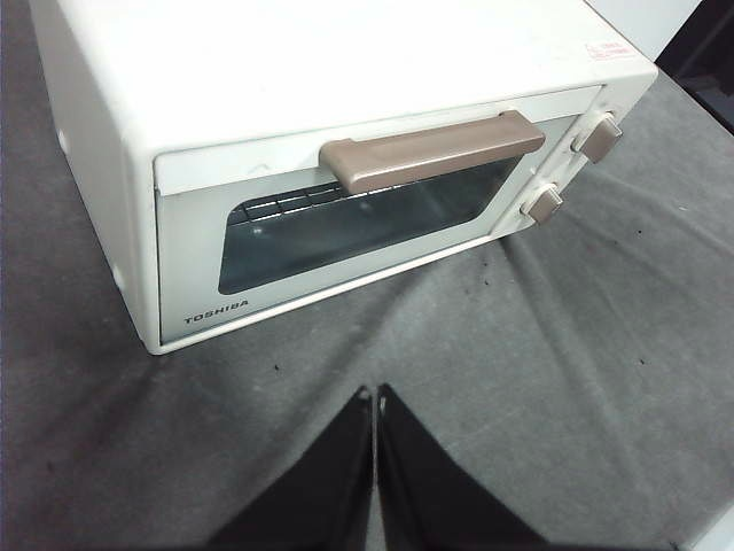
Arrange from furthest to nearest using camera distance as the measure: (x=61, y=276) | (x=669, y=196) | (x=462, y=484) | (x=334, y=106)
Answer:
1. (x=669, y=196)
2. (x=61, y=276)
3. (x=334, y=106)
4. (x=462, y=484)

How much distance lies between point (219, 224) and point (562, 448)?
1.037 feet

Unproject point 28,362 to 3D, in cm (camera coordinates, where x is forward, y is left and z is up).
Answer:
(32.8, 21.8, -5.4)

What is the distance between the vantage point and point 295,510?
3.14 inches

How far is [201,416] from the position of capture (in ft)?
1.119

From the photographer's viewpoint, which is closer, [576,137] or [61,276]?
[61,276]

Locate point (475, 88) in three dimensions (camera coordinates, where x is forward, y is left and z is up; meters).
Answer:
(0.283, -0.054, 0.102)

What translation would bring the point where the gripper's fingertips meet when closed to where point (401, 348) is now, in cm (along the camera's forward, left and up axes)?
(29.5, -2.0, -2.8)

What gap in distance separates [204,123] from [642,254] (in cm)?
53.3

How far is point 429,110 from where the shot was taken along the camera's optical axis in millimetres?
267

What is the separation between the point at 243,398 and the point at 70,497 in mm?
111

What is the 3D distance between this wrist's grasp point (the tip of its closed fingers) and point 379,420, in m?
0.010

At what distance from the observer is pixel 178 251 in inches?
10.19

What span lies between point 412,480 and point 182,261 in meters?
0.212

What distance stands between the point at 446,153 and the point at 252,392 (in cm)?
21.0

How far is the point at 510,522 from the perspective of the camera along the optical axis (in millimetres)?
77

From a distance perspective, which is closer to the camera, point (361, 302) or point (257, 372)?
point (257, 372)

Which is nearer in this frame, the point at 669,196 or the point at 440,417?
the point at 440,417

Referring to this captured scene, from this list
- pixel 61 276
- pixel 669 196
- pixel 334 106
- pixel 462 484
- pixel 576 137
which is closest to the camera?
pixel 462 484

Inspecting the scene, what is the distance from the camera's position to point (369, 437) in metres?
0.109

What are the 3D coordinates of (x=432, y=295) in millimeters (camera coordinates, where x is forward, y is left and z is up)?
(460, -51, -17)

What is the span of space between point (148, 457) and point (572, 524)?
0.295m

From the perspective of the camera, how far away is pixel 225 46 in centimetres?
23.7

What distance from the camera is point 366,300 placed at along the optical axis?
43.6 cm

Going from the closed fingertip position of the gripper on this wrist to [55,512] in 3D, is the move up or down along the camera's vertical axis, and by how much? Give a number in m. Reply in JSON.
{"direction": "down", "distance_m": 0.101}

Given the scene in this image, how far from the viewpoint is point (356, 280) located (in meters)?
0.414

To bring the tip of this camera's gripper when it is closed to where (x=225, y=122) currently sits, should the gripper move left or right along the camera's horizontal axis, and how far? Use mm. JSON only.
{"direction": "left", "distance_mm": 62}
